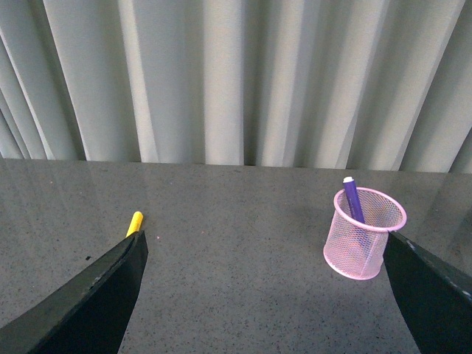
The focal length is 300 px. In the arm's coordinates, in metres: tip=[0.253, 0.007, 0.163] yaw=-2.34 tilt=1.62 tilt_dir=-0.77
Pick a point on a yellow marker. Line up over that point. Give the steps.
Yellow marker: at (136, 220)
Where the gripper would land: below the image
Error right in the image ≈ -0.161 m
Error up in the image ≈ 0.310 m
Image right, in the arm's axes = (cos(yaw), sin(yaw)) = (cos(-2.34), sin(-2.34)) = (-0.696, -0.718)
Image up, in the arm's axes = (-sin(yaw), cos(yaw)) = (0.718, -0.696)
Move = error right * image right + error up * image up = -0.161 * (-0.696, -0.718) + 0.310 * (0.718, -0.696) = (0.335, -0.100) m
New position = tip + move = (0.253, 0.007) + (0.335, -0.100) = (0.588, -0.093) m
Distance to move = sqrt(0.335^2 + (-0.100)^2) = 0.350 m
Lined up to begin with (within 0.02 m)? 0.350 >= 0.02, so no
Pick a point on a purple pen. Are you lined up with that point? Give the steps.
Purple pen: at (349, 184)
Where the gripper would land: below the image
Error right in the image ≈ 0.146 m
Error up in the image ≈ 0.264 m
Image right, in the arm's axes = (cos(yaw), sin(yaw)) = (cos(-2.34), sin(-2.34)) = (-0.696, -0.718)
Image up, in the arm's axes = (-sin(yaw), cos(yaw)) = (0.718, -0.696)
Move = error right * image right + error up * image up = 0.146 * (-0.696, -0.718) + 0.264 * (0.718, -0.696) = (0.088, -0.289) m
New position = tip + move = (0.253, 0.007) + (0.088, -0.289) = (0.341, -0.282) m
Distance to move = sqrt(0.088^2 + (-0.289)^2) = 0.302 m
Lined up (within 0.02 m)? 0.302 >= 0.02, so no
